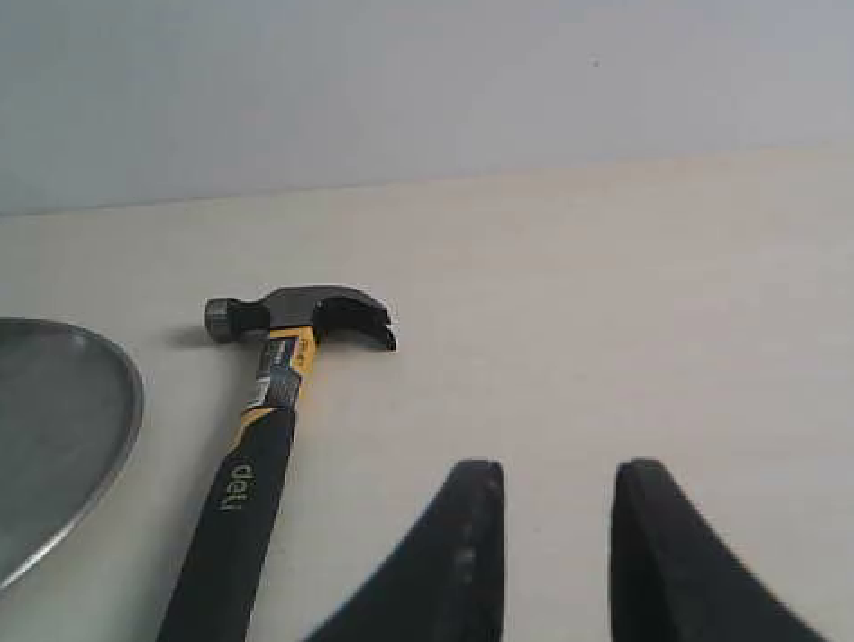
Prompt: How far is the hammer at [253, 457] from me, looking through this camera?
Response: Roughly 382 mm.

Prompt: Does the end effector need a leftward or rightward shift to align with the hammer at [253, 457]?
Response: Left.

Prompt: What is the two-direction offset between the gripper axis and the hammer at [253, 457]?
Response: Left by 128 mm / down by 132 mm.

